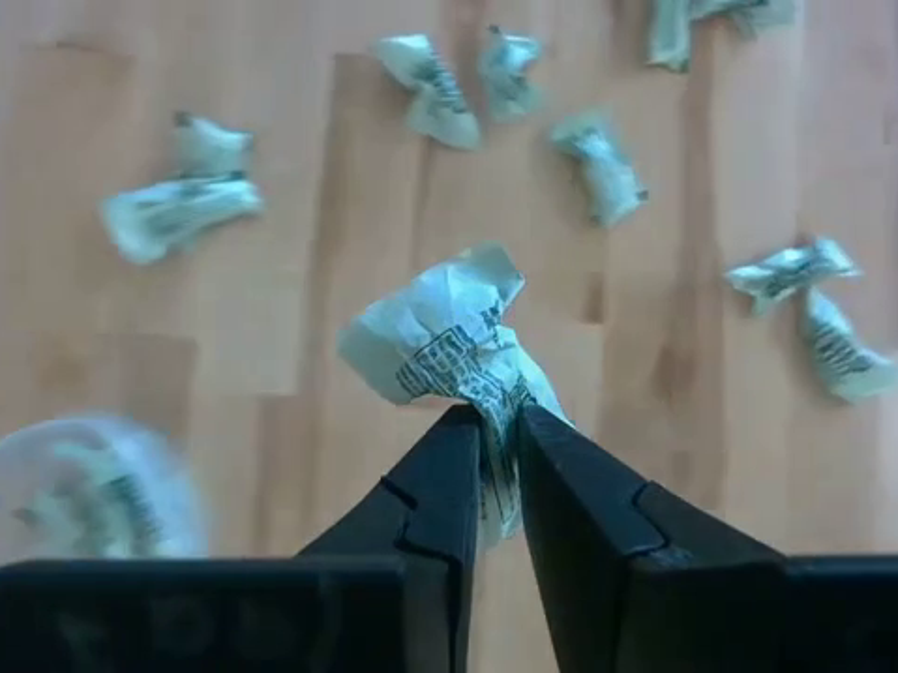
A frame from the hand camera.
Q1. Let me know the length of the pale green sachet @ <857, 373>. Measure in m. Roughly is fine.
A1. 0.05

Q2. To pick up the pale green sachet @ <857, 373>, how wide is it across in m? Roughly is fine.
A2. 0.02

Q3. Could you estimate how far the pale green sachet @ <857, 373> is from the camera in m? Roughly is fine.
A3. 0.27

